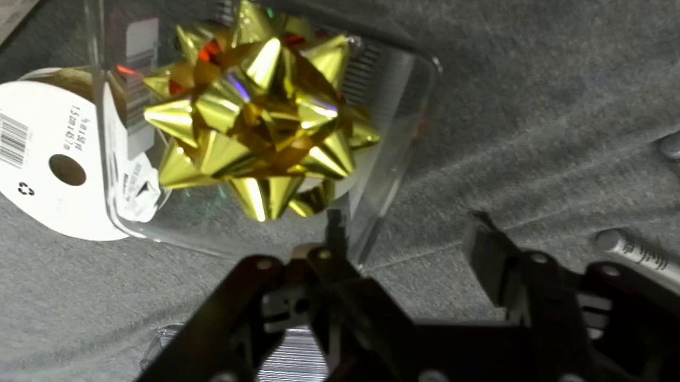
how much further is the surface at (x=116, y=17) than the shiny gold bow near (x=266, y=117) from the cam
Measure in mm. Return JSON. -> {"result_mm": 63}
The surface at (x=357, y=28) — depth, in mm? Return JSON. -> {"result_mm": 173}
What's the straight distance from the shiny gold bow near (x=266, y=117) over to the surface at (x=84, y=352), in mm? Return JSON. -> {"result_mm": 348}
